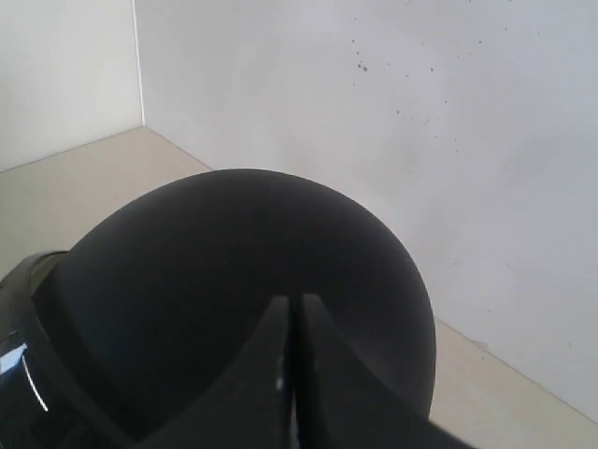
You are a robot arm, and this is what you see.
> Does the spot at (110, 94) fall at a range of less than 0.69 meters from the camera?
No
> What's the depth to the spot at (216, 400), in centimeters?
7.2 centimeters
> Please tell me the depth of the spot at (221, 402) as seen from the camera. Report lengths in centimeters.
7.1 centimeters
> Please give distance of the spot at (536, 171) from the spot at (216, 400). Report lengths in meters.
0.528 meters
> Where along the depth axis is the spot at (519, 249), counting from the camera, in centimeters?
57.0 centimeters
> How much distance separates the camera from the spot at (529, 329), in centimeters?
61.0 centimeters
